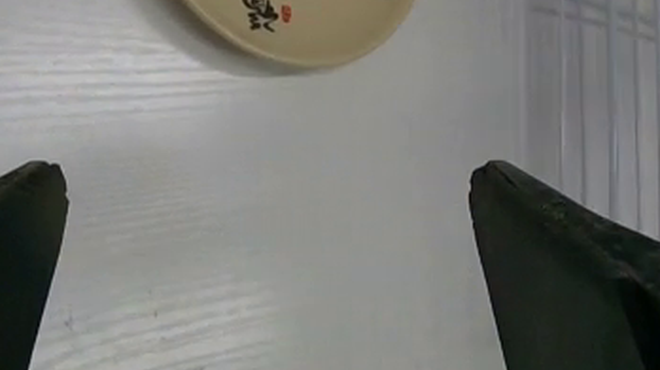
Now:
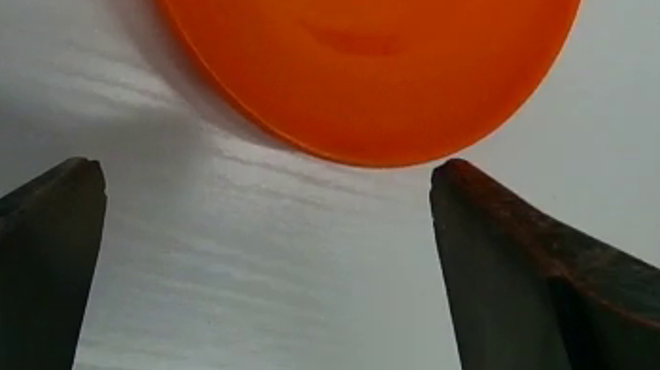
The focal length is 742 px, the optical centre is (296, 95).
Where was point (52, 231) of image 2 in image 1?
on the gripper
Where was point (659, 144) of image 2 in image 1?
out of view
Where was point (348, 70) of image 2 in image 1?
out of view
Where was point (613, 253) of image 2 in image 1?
on the gripper
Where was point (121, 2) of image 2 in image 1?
out of view
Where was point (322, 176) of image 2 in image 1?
out of view
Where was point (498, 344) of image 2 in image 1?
on the gripper
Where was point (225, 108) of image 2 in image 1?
out of view
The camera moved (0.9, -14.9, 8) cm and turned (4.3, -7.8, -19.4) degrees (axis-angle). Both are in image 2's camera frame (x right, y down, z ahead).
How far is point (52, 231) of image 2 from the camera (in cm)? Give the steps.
Match in image 1: it moves with the camera, so can't triangulate
Depth ≈ 12.3 cm
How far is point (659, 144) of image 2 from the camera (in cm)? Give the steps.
Match in image 1: out of view, so can't triangulate
Depth ≈ 28.0 cm
